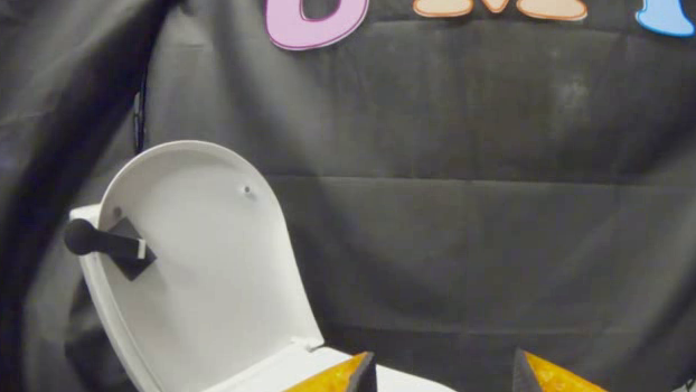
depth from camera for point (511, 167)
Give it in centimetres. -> Maybe 65.7cm.
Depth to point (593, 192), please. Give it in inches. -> Point (593, 192) sits about 23.9in away.
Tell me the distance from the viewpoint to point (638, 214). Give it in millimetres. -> Estimated at 576mm.
